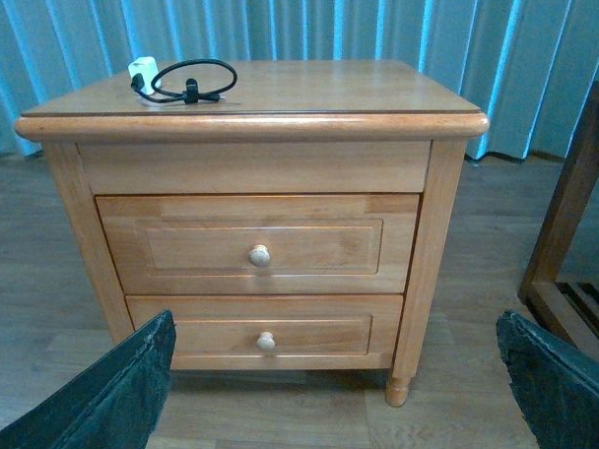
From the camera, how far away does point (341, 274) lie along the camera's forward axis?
50.3 centimetres

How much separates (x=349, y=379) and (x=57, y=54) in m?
1.551

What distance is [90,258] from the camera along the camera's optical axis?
486 mm

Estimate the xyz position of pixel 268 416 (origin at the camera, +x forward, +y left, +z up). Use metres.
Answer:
(0.642, 0.052, -0.318)

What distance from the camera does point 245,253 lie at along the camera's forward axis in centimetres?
48.6

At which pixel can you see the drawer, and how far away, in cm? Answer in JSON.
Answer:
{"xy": [316, 246], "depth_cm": 48.0}

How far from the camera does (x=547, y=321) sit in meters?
0.817

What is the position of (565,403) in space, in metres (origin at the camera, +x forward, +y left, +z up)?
(0.076, -0.052, -0.035)

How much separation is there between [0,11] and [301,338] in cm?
162.4

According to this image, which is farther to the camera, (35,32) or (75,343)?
(35,32)

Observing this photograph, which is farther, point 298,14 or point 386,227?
point 298,14

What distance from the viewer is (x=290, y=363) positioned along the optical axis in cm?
59.1

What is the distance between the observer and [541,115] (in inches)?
64.39

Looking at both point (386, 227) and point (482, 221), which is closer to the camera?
point (386, 227)

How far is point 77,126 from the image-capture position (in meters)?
0.389

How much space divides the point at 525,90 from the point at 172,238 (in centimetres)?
159.7

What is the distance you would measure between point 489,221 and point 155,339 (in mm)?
1319

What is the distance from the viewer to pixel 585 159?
74.2 cm
